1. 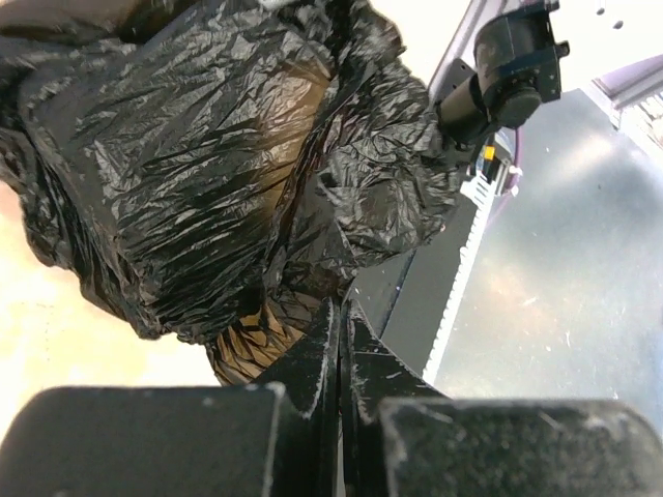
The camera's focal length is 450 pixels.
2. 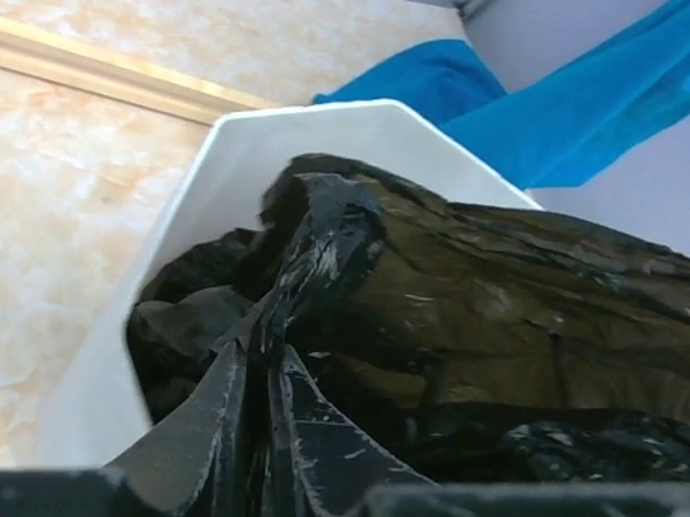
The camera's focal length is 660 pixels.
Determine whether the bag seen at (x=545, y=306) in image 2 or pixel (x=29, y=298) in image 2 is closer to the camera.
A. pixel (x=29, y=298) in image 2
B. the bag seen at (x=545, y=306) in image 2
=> B. the bag seen at (x=545, y=306) in image 2
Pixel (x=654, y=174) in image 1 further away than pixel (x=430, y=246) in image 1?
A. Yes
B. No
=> A. Yes
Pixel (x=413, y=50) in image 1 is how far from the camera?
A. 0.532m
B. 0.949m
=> A. 0.532m
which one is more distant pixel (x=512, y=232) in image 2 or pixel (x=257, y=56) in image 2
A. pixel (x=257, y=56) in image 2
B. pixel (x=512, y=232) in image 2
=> A. pixel (x=257, y=56) in image 2
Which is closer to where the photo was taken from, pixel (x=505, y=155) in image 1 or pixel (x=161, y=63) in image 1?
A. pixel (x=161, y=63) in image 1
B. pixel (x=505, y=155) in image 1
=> A. pixel (x=161, y=63) in image 1
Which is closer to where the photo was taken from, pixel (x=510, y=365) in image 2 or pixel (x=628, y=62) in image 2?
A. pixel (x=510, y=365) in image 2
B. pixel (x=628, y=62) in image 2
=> A. pixel (x=510, y=365) in image 2
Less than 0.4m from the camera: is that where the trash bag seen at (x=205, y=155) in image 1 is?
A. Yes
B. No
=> A. Yes
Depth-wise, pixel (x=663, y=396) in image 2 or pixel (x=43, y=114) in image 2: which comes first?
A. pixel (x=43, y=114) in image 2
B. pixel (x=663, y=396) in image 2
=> B. pixel (x=663, y=396) in image 2
